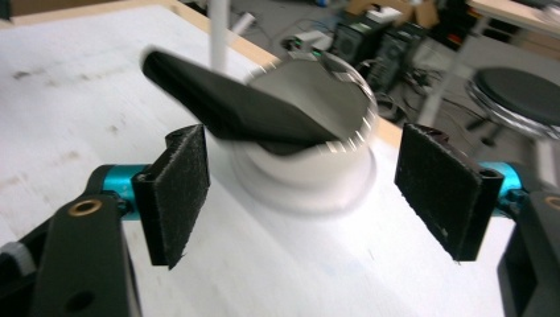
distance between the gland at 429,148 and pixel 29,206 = no gland in this image
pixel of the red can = not in view
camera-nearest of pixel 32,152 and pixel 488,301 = pixel 488,301
